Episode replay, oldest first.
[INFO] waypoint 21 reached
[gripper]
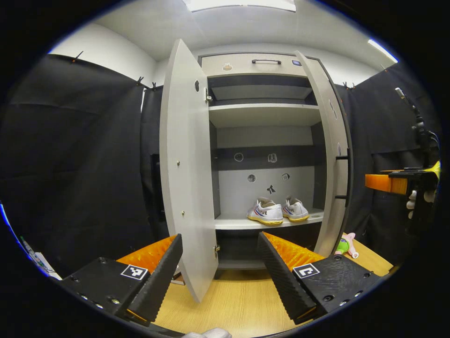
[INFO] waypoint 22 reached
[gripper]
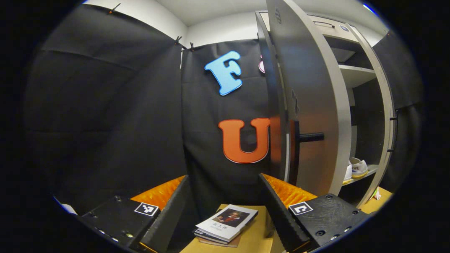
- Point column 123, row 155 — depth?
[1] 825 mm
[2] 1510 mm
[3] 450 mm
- [3]
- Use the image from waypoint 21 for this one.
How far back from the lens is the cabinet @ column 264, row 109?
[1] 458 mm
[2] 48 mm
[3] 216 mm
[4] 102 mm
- [1]
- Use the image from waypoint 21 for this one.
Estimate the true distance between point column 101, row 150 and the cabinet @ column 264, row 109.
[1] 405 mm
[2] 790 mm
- [2]
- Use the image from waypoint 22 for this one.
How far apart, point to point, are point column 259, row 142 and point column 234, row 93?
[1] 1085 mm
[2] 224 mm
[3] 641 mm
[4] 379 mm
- [4]
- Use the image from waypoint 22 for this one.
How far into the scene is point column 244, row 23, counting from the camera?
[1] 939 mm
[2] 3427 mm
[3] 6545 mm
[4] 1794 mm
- [1]
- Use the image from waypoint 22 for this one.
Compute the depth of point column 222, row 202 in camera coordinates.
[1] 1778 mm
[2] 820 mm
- [2]
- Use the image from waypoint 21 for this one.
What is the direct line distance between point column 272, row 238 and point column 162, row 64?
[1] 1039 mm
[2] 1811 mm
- [2]
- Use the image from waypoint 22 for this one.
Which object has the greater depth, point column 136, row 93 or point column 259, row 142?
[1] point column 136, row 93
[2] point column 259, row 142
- [2]
